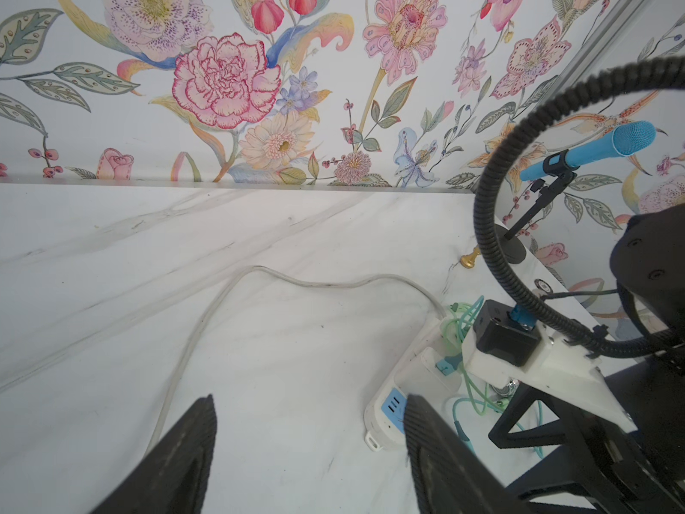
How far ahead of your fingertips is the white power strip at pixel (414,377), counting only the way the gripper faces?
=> Looks like 16.0 centimetres.
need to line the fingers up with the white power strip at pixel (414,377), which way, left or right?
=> Should be right.
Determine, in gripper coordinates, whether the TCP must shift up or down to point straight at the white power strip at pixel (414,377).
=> It's down in the gripper's frame.
